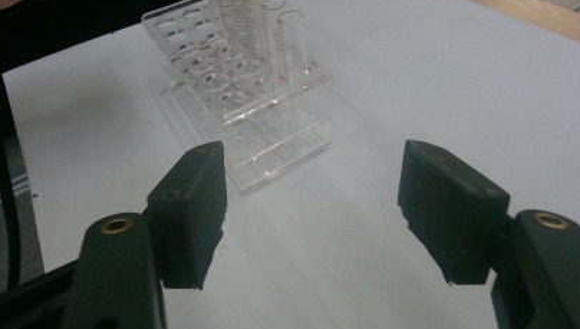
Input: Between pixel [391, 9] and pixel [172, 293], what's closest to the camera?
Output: pixel [172, 293]
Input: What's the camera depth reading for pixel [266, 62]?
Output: 20.7 cm
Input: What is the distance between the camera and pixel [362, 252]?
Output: 19.7 cm
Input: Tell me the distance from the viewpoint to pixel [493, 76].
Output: 28.9 cm
